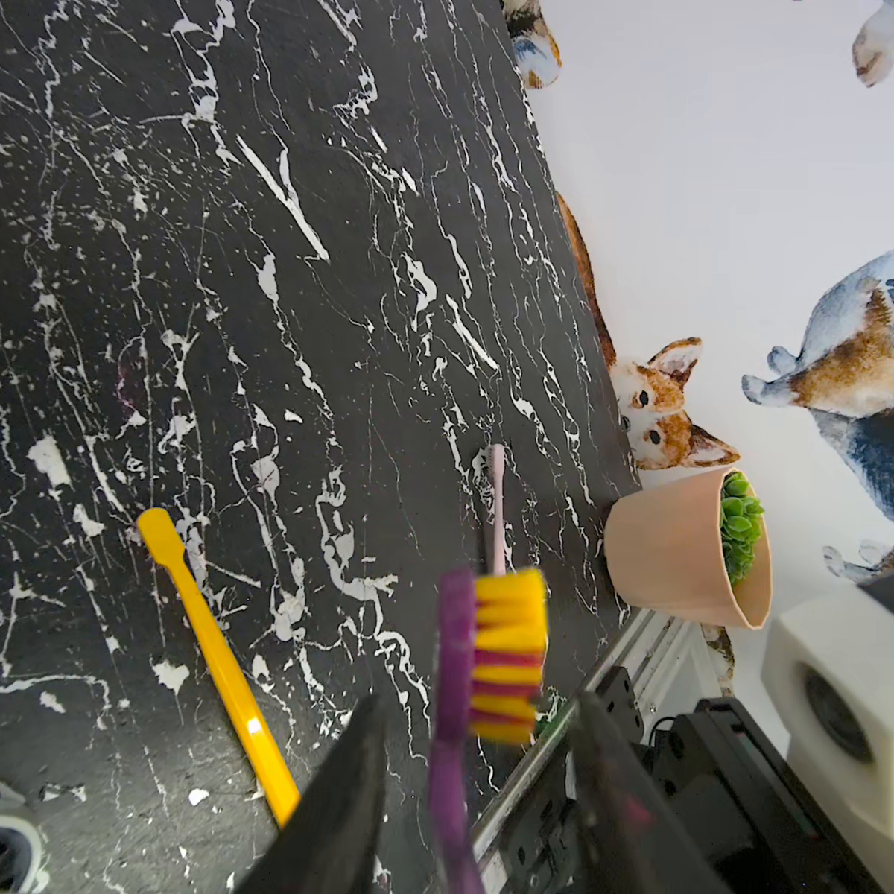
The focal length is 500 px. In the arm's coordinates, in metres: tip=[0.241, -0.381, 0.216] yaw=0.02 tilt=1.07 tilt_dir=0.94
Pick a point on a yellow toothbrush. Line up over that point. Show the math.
Yellow toothbrush: at (157, 529)
Where the gripper would land: (152, 656)
Offset right in the picture ≈ -0.009 m
Offset up in the picture ≈ 0.051 m
Picture right, in the arm's axes = (cos(yaw), sin(yaw)) = (cos(0.02), sin(0.02)) = (1.000, 0.020)
Picture up, in the arm's axes = (-sin(yaw), cos(yaw)) = (-0.020, 1.000)
Move = offset right × picture right + offset up × picture up = -0.009 × (1.000, 0.020) + 0.051 × (-0.020, 1.000) = (-0.010, 0.051) m
Target = tip + move = (0.241, -0.381) + (-0.010, 0.051) = (0.231, -0.330) m
Distance to move = √((-0.010)² + 0.051²) = 0.052 m
Lined up before moving (within 0.02 m)? 0.052 ≥ 0.02, so no
